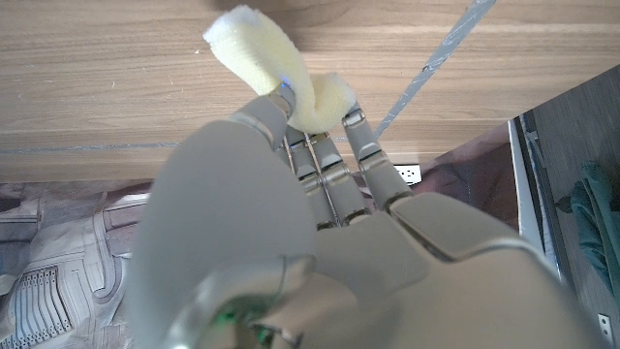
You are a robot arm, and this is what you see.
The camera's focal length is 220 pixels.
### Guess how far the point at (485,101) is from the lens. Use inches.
12.1 in

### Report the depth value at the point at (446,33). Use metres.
0.195 m

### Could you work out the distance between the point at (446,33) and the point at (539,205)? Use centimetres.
184.9 cm

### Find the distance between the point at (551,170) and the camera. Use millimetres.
1319 mm

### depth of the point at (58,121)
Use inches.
12.7 in

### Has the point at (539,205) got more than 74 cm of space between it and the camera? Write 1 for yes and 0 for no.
1

